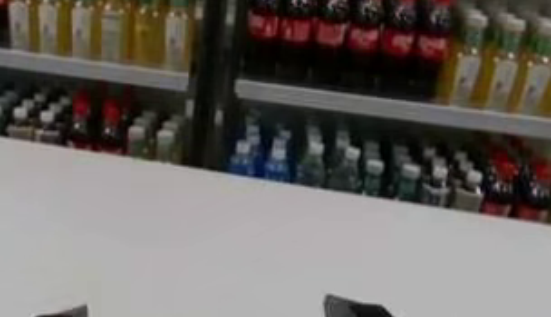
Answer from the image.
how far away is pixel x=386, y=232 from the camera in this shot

It's about 0.58 m away.

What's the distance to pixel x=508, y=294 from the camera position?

0.52 m, roughly.

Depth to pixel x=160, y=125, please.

About 1.51 m.

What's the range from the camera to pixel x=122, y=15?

Estimated at 1.32 m.

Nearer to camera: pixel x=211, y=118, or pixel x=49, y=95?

pixel x=211, y=118

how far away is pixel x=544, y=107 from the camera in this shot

Approximately 1.36 m.

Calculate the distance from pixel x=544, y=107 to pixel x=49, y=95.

It comes to 1.17 m.

